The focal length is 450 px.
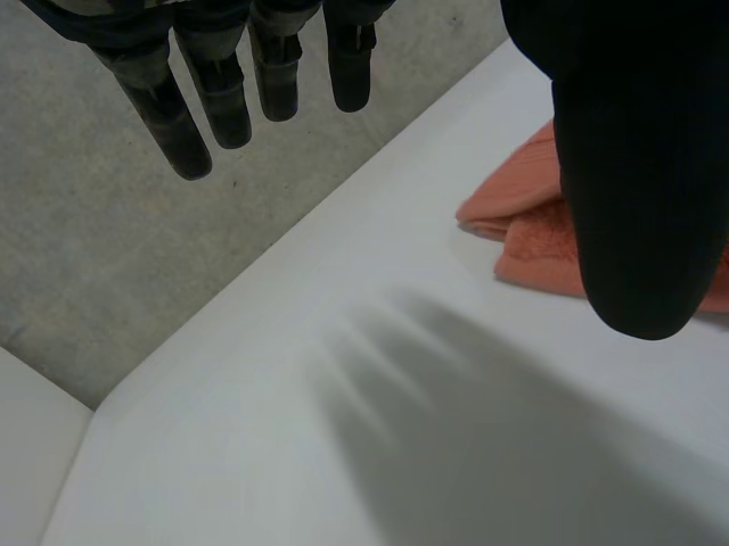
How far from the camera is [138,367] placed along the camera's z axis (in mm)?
622

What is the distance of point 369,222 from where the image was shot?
44.6cm

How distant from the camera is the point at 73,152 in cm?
55.1

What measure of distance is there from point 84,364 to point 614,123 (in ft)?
2.31

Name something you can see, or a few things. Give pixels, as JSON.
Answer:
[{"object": "towel", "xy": [530, 222]}]

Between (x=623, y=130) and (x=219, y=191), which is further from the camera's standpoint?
(x=219, y=191)

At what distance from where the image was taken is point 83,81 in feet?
1.77

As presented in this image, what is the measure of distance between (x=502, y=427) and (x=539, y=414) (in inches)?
0.58

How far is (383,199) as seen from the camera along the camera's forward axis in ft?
1.56

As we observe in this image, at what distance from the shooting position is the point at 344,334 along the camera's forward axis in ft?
0.99

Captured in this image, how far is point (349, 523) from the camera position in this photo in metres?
0.18

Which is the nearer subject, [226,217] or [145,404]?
[145,404]

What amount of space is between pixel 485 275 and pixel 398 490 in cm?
12.5

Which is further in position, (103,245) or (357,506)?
(103,245)

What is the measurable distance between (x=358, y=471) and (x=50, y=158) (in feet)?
1.86

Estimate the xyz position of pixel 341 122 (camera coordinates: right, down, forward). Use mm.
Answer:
(-36, -229, 661)

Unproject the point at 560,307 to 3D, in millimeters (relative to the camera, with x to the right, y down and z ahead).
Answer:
(87, 14, 199)

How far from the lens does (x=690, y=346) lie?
5.86 inches
